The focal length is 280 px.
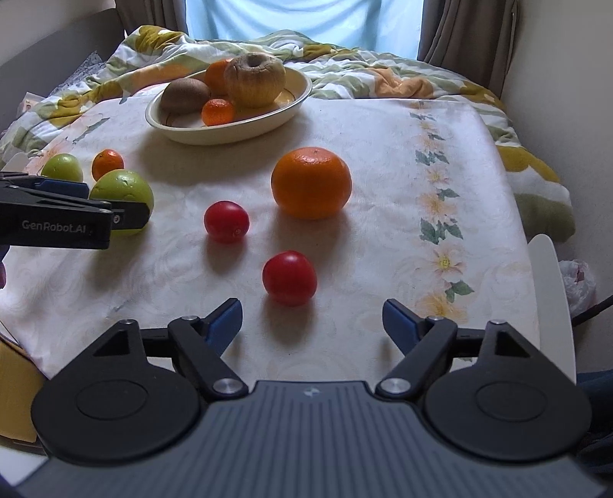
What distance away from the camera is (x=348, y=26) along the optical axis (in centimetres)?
117.4

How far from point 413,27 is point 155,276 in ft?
5.15

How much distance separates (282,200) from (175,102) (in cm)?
21.2

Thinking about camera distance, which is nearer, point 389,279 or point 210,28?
point 389,279

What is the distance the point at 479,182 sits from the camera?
23.7cm

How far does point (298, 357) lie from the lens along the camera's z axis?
147mm

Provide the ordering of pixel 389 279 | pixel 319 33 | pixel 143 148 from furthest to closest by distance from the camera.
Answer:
pixel 319 33 > pixel 143 148 > pixel 389 279

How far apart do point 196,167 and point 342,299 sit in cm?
18.0

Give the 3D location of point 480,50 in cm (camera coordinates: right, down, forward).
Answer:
(79.7, -86.3, 94.4)

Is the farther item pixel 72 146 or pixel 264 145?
pixel 72 146

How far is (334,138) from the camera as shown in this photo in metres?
0.28

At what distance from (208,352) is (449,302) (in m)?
0.15

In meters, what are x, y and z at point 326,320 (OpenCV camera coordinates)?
(0.010, 0.050, 0.162)

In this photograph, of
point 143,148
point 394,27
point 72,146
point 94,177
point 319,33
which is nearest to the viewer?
point 94,177

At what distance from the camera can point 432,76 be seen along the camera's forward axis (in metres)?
0.88

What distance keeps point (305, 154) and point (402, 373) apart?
0.16 metres

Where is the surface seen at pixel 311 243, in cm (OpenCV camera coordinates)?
(0.1, 0.6, 19.7)

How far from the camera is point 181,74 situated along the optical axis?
0.80 metres

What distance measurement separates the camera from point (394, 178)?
24.1 cm

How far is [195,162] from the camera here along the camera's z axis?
25.4 centimetres

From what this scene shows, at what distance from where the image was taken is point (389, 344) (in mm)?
152

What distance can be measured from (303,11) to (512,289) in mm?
1563

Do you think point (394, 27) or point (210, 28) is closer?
point (394, 27)
